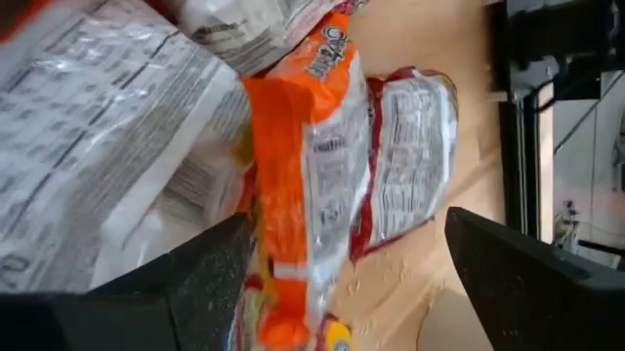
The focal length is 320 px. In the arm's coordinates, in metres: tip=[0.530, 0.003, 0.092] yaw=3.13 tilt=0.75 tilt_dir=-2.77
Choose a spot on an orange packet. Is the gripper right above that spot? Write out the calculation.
Orange packet: at (292, 195)
Where the gripper would land: (298, 217)
Offset right in the picture ≈ -0.002 m
Offset up in the picture ≈ 0.009 m
Picture right, in the arm's axes = (cos(yaw), sin(yaw)) = (cos(3.13), sin(3.13)) = (-1.000, 0.012)
Picture up, in the arm's axes = (-sin(yaw), cos(yaw)) = (-0.012, -1.000)
Move = offset right × picture right + offset up × picture up = -0.002 × (-1.000, 0.012) + 0.009 × (-0.012, -1.000) = (0.002, -0.009) m
Target = tip + move = (0.530, 0.003) + (0.002, -0.009) = (0.532, -0.006) m
Distance to move = √(0.002² + (-0.009)²) = 0.009 m
Lined up (within 0.02 m)? 0.009 < 0.02, so yes
